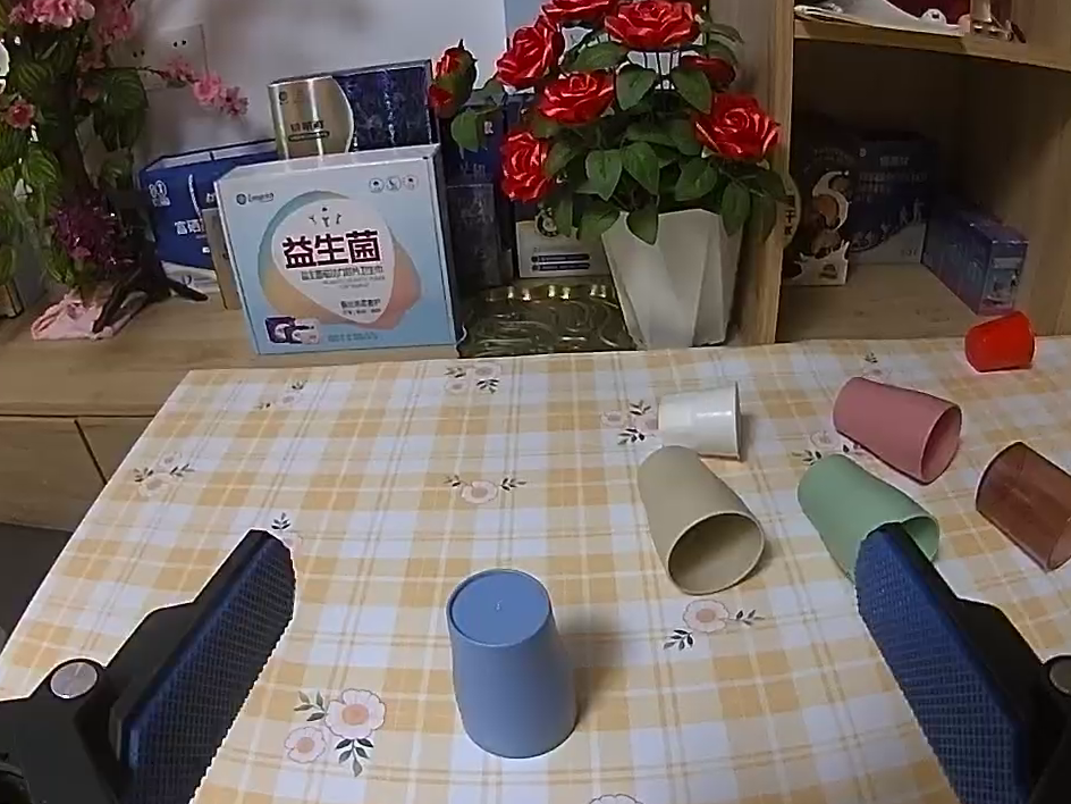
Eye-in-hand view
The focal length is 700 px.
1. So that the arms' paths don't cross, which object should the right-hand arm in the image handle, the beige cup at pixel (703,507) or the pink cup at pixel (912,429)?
the pink cup
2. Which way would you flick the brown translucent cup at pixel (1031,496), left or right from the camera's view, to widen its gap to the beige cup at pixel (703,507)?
right
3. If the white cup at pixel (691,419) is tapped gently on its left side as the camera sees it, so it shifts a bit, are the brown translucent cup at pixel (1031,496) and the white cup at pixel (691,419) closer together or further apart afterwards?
closer together
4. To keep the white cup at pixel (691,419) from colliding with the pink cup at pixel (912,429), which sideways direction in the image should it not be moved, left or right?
right
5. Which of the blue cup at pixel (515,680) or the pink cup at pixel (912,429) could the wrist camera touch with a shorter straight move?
the blue cup
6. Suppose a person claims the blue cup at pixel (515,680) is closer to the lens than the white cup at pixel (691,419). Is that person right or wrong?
right
